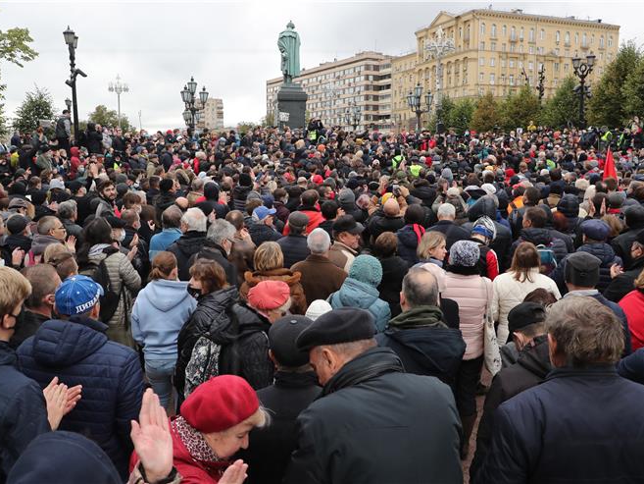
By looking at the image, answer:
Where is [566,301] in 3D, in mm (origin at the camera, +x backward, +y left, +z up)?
(-2687, -1174, -288)

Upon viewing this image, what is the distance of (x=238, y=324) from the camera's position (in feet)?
11.8

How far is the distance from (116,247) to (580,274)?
4273 millimetres

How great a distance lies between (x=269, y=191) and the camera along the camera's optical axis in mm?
10647

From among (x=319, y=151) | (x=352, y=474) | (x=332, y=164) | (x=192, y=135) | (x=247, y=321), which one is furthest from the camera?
(x=192, y=135)

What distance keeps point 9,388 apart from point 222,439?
1.00 metres

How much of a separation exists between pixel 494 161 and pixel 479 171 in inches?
26.3

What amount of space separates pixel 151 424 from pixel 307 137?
86.3 feet

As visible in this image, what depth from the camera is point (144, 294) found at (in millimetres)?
4678

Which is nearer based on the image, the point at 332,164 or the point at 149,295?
the point at 149,295

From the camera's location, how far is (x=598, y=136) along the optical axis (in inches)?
1012

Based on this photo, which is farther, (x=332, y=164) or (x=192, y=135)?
(x=192, y=135)

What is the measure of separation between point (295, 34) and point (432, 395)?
3555cm

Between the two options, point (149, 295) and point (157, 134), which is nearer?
point (149, 295)

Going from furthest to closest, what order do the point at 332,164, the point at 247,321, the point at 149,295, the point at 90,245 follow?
1. the point at 332,164
2. the point at 90,245
3. the point at 149,295
4. the point at 247,321

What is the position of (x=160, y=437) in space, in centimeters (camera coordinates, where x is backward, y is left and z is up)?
(-200, 58, -70)

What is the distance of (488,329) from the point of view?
485cm

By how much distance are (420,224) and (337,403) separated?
4.99 meters

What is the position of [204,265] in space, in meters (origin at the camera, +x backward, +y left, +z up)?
(-4.35, 0.92, -0.18)

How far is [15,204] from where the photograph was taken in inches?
302

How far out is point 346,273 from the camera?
550 cm

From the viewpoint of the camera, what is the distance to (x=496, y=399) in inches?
119

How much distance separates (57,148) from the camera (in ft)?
61.8
